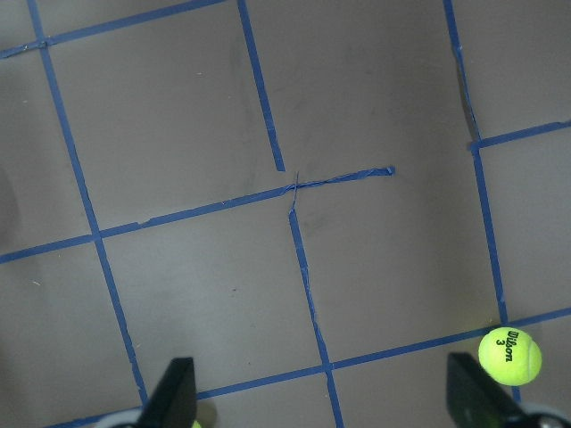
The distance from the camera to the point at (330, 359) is 0.545 m.
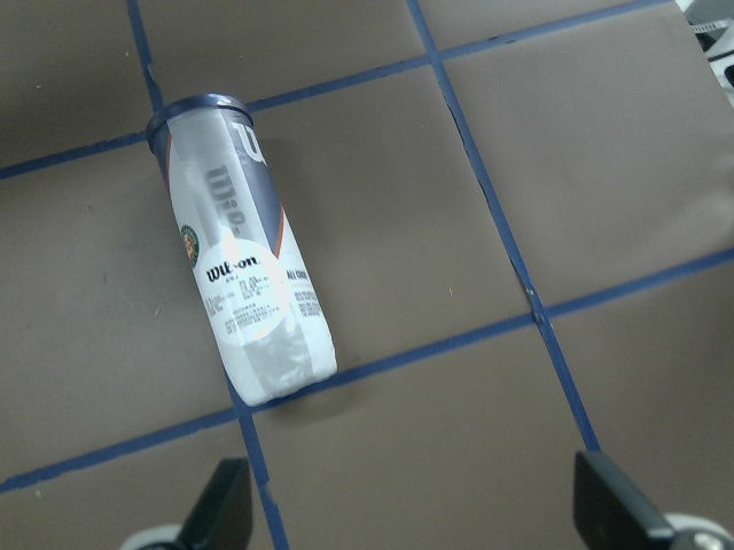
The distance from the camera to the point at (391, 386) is 0.402 m.
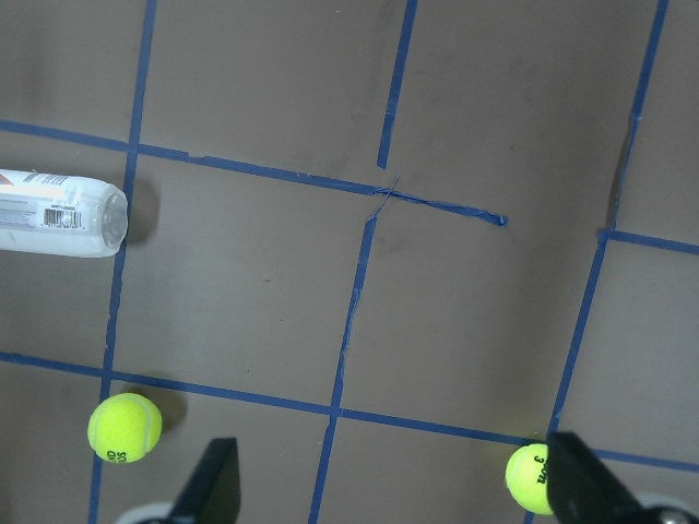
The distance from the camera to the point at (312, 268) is 0.522 m.
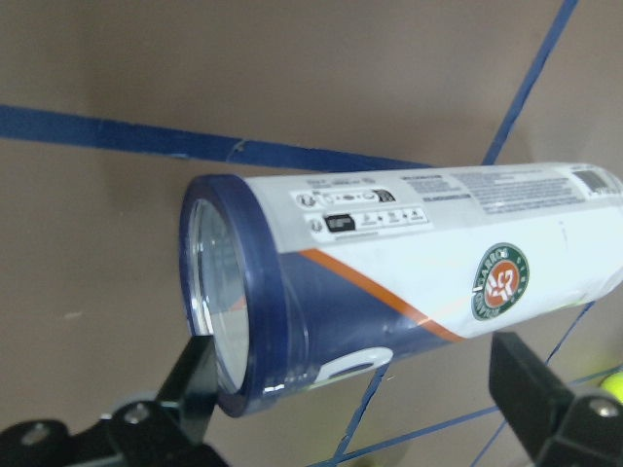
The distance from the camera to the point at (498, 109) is 0.223 m.
